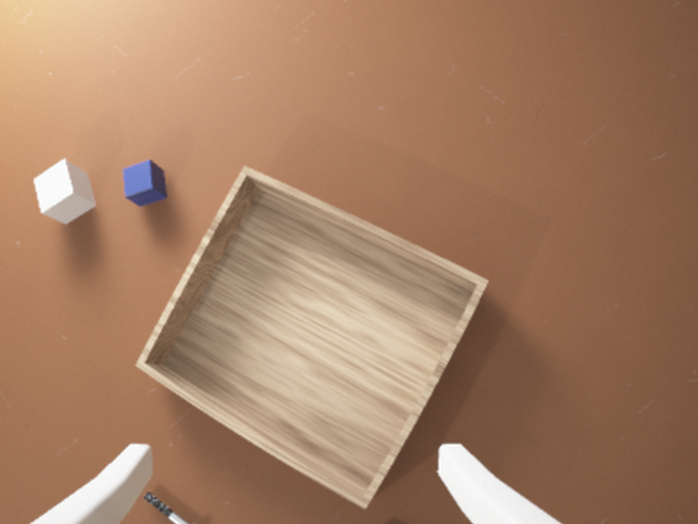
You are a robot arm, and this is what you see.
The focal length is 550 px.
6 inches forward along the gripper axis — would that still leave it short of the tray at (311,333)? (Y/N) Y
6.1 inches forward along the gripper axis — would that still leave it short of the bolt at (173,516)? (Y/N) Y
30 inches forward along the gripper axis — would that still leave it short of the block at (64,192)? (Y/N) N
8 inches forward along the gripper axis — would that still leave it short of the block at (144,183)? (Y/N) Y
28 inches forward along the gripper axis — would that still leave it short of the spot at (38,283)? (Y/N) N
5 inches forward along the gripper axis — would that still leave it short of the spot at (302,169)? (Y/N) Y
